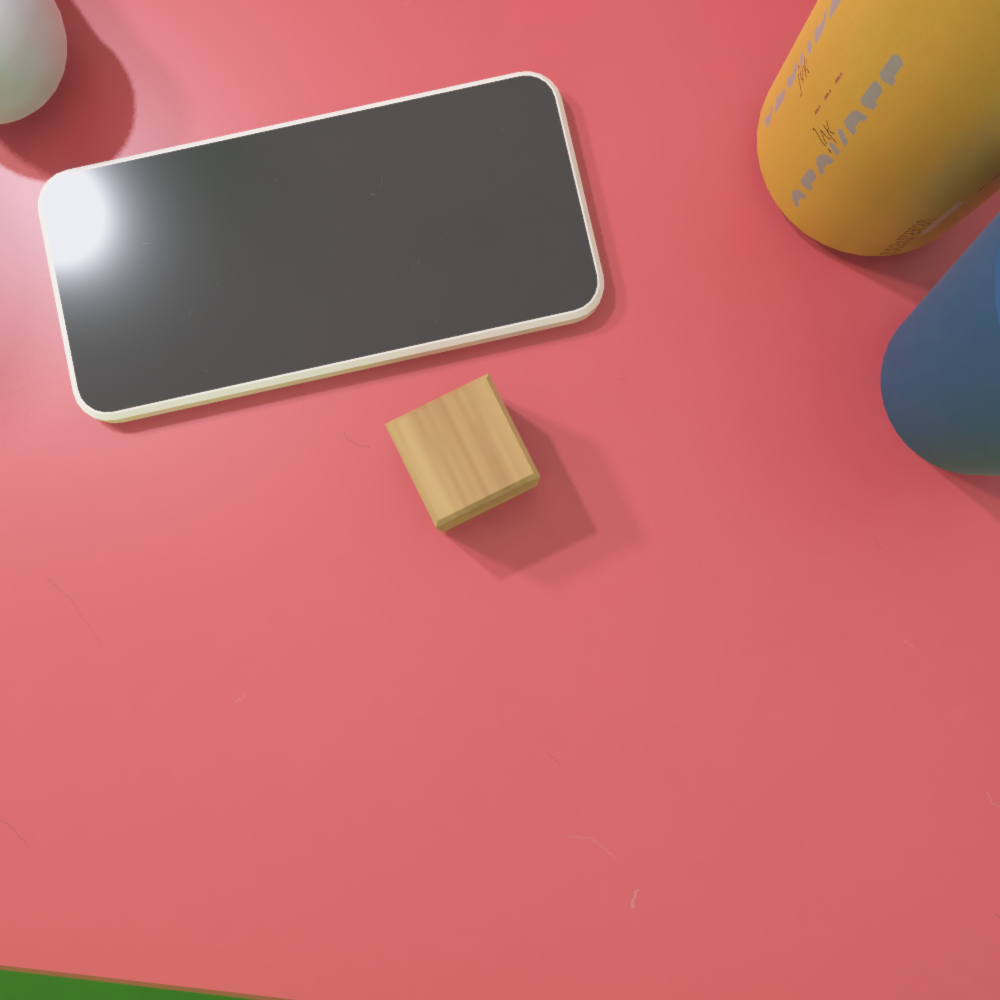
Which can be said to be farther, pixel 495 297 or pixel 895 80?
pixel 495 297

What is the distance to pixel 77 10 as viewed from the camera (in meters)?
0.313

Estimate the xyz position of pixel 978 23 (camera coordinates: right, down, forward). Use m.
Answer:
(0.085, -0.084, 0.189)

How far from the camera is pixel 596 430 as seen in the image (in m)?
0.302

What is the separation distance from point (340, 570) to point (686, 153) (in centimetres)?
15.5

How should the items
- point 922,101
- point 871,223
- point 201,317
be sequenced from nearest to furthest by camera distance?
point 922,101 < point 871,223 < point 201,317

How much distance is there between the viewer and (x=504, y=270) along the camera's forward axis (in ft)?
0.977

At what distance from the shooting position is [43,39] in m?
0.281

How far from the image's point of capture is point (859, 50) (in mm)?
224

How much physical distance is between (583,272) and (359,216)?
6.4 centimetres

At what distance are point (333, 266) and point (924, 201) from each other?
15.4 centimetres

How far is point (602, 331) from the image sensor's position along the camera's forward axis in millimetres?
305

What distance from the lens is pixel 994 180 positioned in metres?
0.247

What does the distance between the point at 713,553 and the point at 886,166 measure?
110 mm

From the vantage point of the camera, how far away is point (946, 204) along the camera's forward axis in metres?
0.260

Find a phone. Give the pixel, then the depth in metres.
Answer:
(319, 247), 0.298 metres

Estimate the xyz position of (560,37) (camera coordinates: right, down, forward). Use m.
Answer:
(0.018, -0.134, 0.312)
